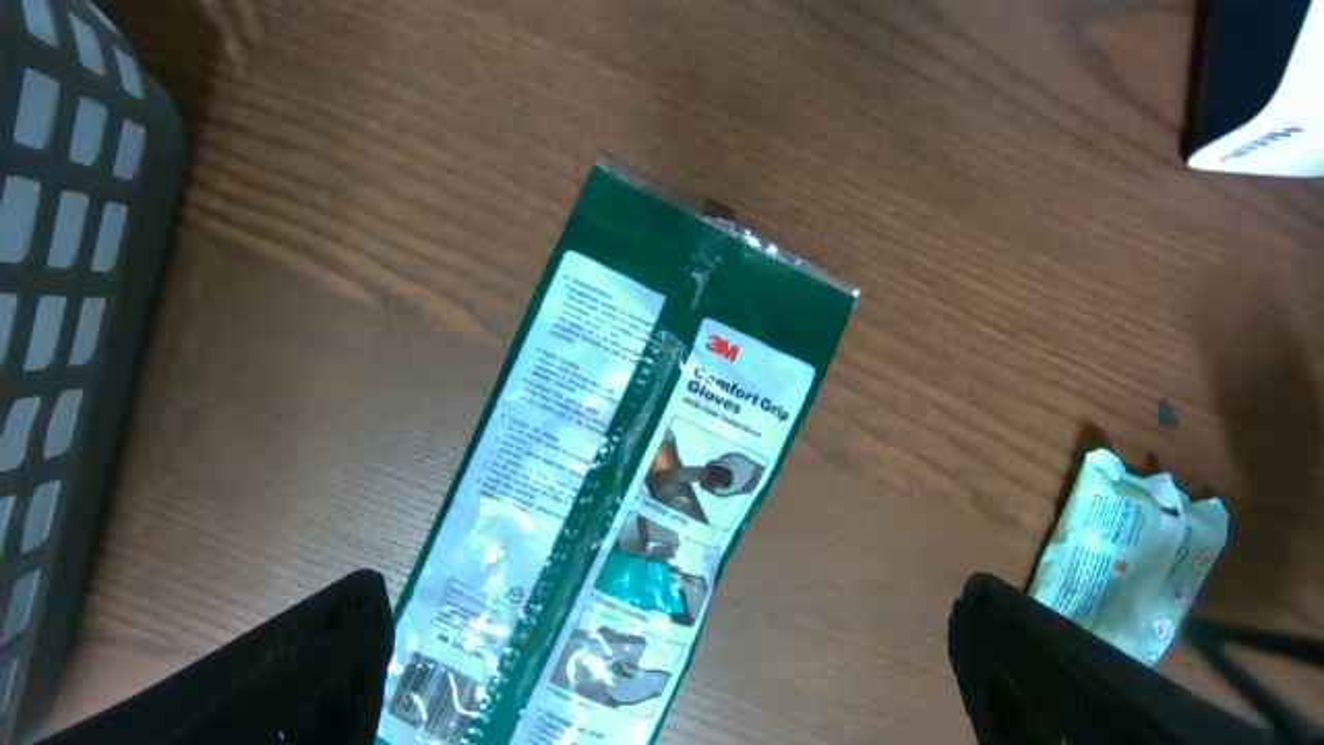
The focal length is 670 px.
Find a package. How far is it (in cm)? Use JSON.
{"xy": [619, 516], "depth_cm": 30.5}
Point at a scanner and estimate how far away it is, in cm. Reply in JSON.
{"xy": [1262, 104], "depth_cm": 28.8}
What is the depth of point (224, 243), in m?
0.30
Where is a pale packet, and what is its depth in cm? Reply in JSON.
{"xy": [1128, 549], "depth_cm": 33.7}
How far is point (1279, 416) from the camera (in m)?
0.34
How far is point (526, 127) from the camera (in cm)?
31.0
